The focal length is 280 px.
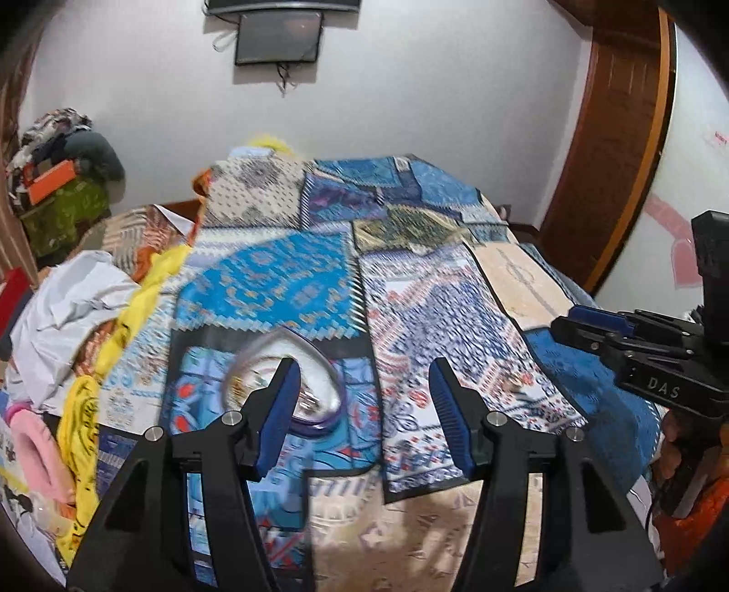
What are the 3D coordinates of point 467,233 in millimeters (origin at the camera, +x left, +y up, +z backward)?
(-196, 116, -506)

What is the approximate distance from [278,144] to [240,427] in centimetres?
148.2

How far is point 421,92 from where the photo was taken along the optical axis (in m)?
1.21

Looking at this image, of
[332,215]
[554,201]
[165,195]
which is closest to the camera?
[332,215]

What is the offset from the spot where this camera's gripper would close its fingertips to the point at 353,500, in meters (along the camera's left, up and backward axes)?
(0.008, -0.110, -0.027)

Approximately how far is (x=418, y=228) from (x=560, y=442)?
0.51m

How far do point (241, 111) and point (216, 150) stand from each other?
241 millimetres

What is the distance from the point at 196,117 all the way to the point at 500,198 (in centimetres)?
201.2

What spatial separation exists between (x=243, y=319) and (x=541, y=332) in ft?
1.06

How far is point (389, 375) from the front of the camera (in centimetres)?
25.4

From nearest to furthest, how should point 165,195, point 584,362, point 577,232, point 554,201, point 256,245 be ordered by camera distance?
point 584,362, point 256,245, point 165,195, point 577,232, point 554,201

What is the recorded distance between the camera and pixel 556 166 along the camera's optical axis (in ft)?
5.47

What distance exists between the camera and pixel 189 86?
0.88 metres

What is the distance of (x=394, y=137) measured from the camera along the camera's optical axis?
4.496 feet

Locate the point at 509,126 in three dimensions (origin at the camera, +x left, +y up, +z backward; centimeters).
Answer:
(-94.3, 109.7, -141.7)

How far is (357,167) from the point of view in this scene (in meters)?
0.79

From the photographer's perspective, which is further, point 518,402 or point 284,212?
point 284,212

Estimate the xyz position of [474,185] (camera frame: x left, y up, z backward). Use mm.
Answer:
(-736, 734, -1694)

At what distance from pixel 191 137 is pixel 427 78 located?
1.28 metres

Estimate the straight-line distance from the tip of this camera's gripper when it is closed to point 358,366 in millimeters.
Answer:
139

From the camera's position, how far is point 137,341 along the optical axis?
23.4cm

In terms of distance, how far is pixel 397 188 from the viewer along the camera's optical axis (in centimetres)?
74.8

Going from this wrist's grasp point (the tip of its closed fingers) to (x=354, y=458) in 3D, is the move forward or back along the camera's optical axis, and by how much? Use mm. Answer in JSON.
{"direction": "forward", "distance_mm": 58}

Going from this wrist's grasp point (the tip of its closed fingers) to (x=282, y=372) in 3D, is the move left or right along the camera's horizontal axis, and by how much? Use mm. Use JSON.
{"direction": "left", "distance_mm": 31}

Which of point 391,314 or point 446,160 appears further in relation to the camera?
point 446,160

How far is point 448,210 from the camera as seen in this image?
2.214 feet

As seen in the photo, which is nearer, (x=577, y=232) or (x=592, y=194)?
(x=592, y=194)
